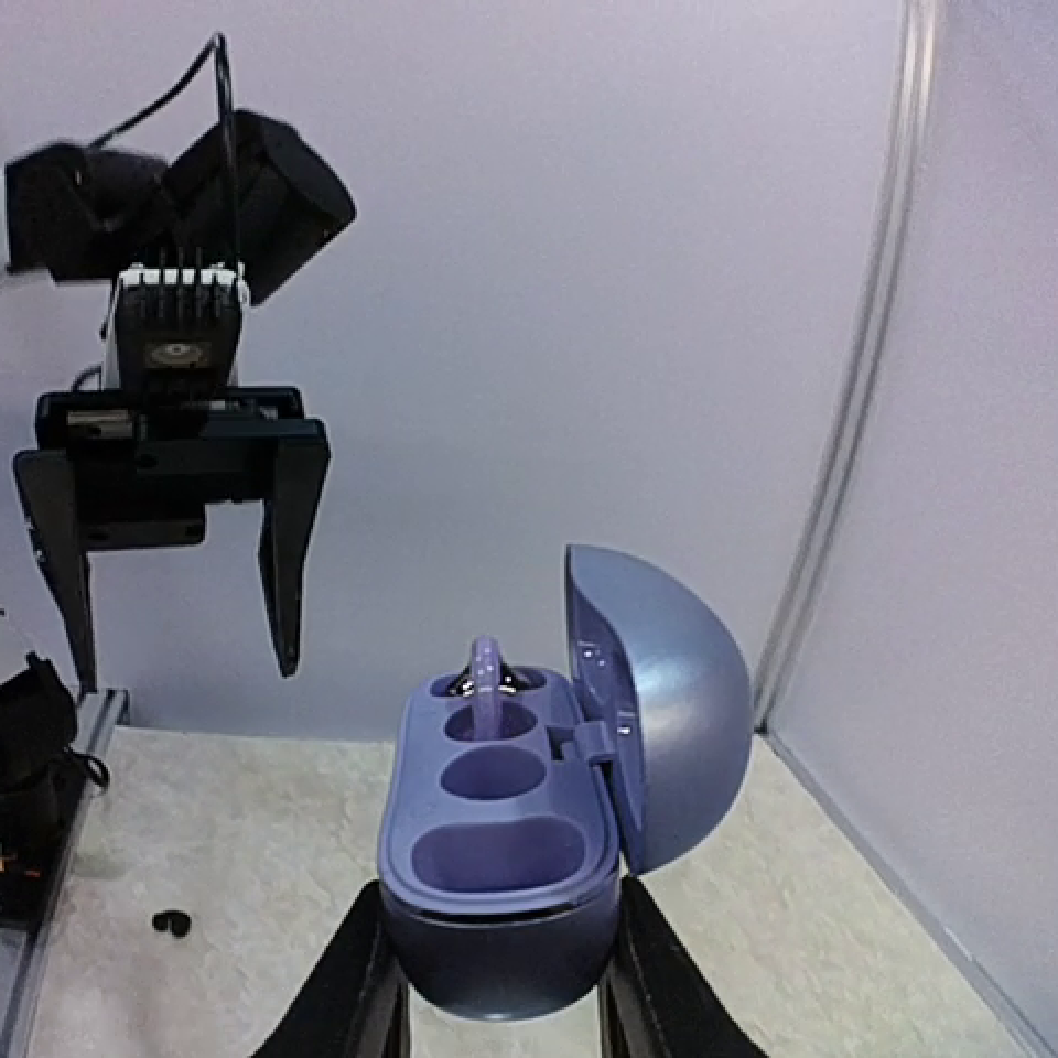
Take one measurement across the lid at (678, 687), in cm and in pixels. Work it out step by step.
Physical size ~ 2.2 cm
Edge pixels: (588, 715), (746, 667)
Size in the image = sqrt((746 - 588)**2 + (715 - 667)**2) = 165 px
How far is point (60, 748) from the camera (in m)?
0.45
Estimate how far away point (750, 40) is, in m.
0.60
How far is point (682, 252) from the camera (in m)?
0.67
